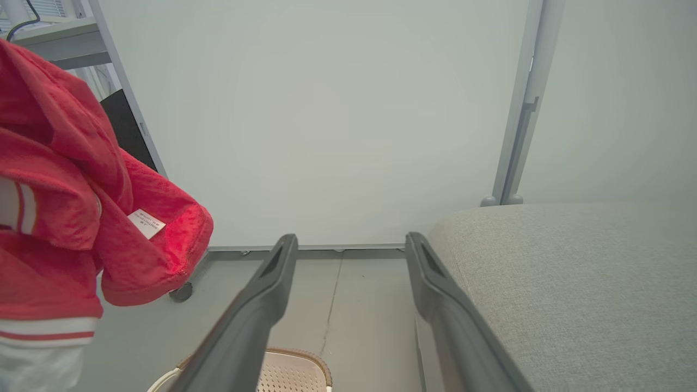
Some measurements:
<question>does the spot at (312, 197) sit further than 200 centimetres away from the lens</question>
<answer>No</answer>
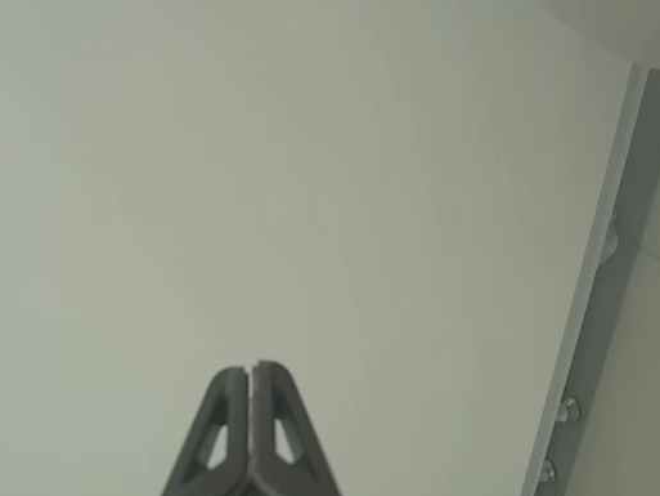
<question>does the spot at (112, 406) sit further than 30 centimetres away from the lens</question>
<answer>Yes</answer>
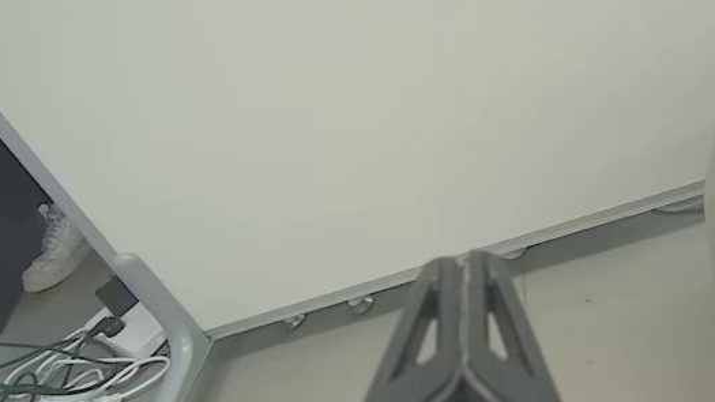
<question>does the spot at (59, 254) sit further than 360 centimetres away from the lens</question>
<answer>No</answer>
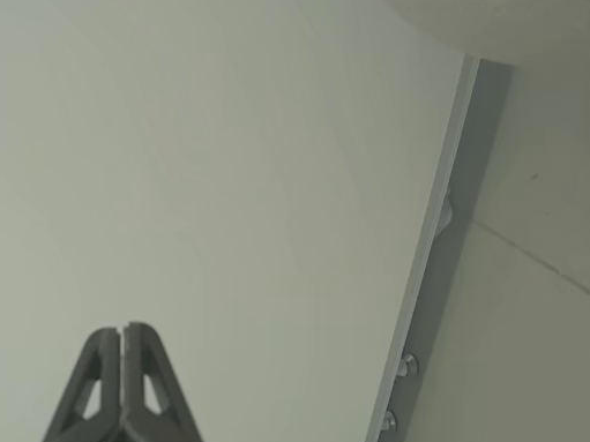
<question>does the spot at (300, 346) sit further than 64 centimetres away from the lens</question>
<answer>Yes</answer>
